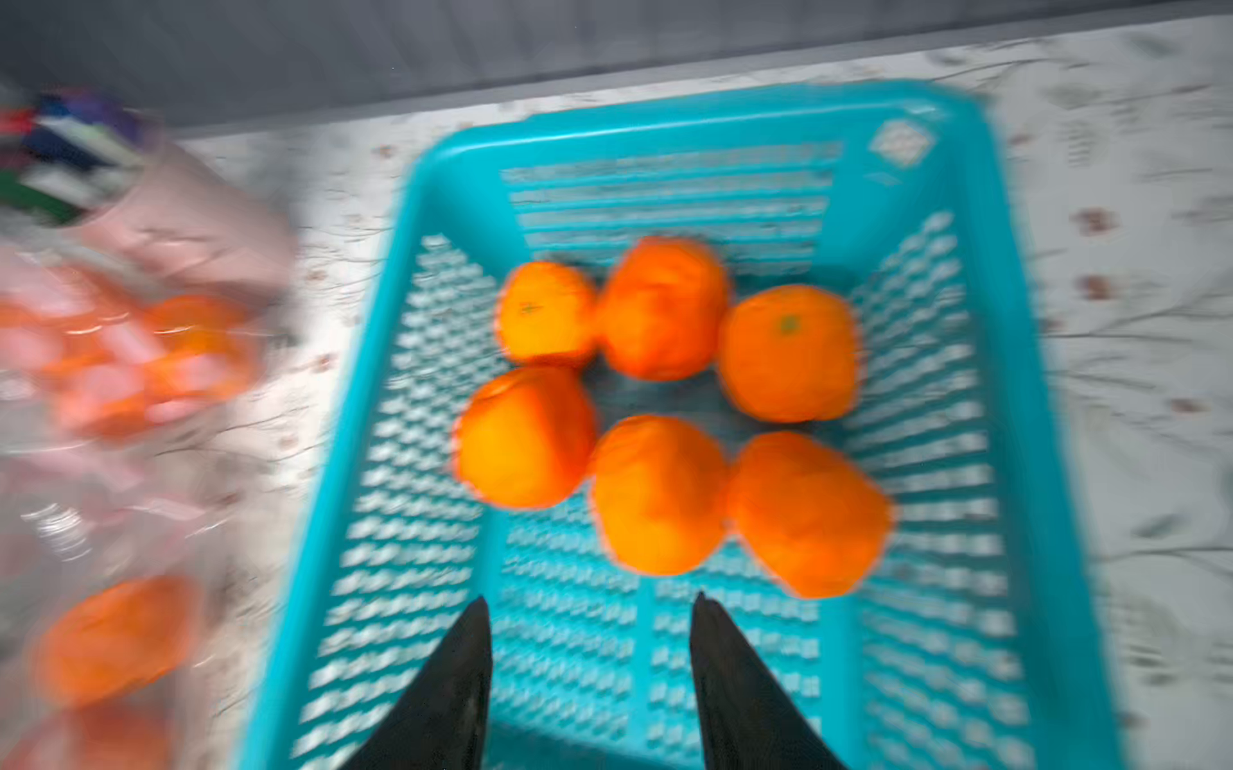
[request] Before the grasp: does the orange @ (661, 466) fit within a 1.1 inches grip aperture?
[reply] no
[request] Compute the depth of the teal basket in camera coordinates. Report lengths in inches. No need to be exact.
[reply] 9 inches
